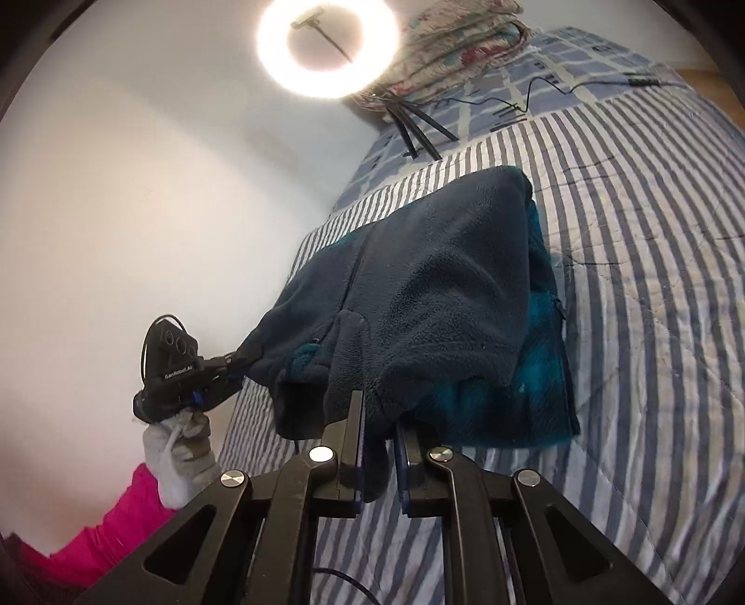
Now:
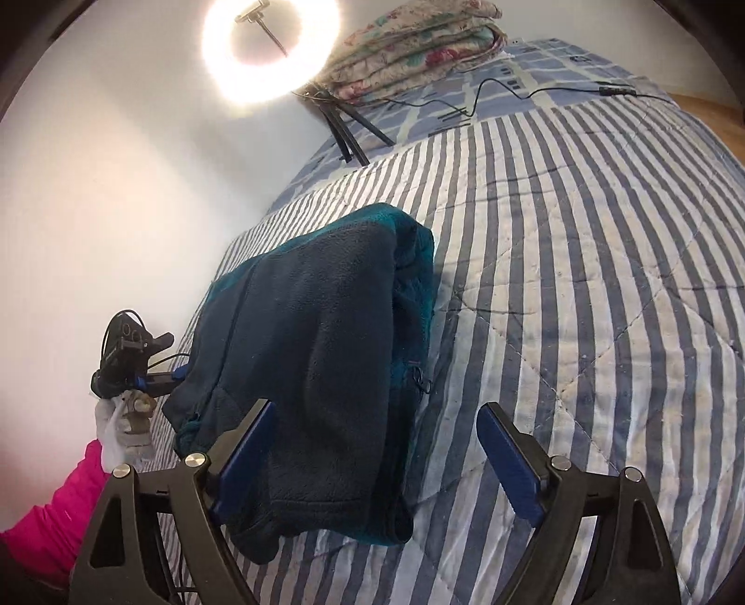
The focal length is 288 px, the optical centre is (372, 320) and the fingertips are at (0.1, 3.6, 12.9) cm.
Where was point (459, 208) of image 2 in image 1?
[546, 192]
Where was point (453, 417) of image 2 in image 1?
[588, 339]
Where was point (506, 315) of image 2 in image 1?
[607, 266]
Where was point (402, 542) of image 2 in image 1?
[571, 444]
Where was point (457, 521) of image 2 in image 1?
[608, 417]
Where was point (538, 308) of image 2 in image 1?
[628, 259]
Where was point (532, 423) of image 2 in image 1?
[642, 335]
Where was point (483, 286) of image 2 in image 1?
[584, 248]
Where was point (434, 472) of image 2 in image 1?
[583, 382]
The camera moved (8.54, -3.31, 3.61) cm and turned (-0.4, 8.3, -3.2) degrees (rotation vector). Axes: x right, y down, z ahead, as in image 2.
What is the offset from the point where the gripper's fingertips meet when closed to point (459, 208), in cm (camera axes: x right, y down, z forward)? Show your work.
Match in image 1: (546, 192)
Lens distortion: too large to triangulate
Depth by eye: about 24.5 cm
Right of the camera: about 8.1 cm
Down from the camera: about -10.4 cm
Offset = (right, down, depth) - fingertips = (8.1, -10.4, 24.5) - (0.1, 3.6, 12.9) = (8.0, -14.0, 11.6) cm
Is that point where the fingertips would close? no
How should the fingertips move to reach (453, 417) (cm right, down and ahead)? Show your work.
Match in image 1: (588, 339)
Lens distortion: too large to triangulate
Depth by eye: about 15.0 cm
Right of the camera: about 4.6 cm
Down from the camera: about 5.4 cm
Offset = (right, down, depth) - fingertips = (4.6, 5.4, 15.0) - (0.1, 3.6, 12.9) = (4.5, 1.8, 2.1) cm
Is that point where the fingertips would close? no
